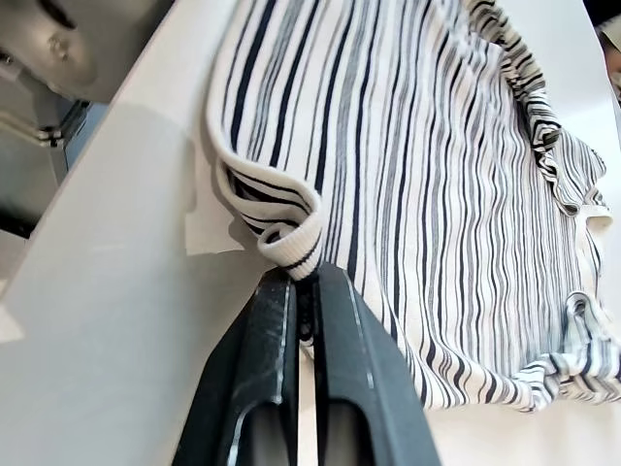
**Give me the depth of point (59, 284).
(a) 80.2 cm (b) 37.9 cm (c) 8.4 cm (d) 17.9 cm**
(c) 8.4 cm

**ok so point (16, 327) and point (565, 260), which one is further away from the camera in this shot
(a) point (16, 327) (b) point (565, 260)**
(b) point (565, 260)

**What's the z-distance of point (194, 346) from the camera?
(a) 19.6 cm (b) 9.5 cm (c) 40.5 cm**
(b) 9.5 cm

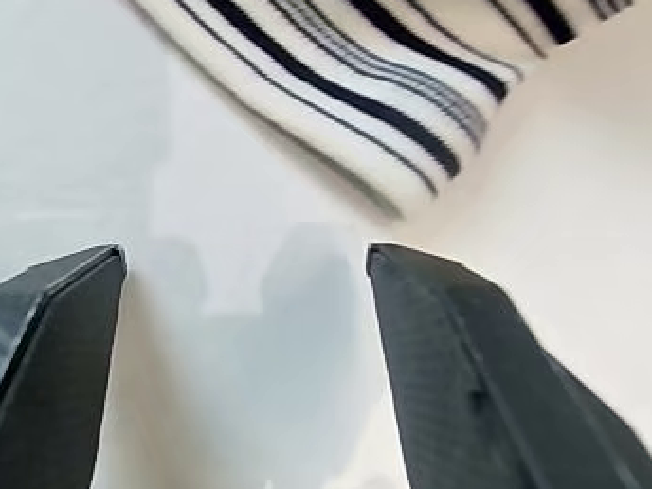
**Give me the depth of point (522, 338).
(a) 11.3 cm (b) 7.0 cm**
(b) 7.0 cm

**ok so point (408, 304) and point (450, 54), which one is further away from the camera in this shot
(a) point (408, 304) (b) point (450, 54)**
(b) point (450, 54)

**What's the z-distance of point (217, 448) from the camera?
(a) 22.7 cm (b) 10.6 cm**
(b) 10.6 cm

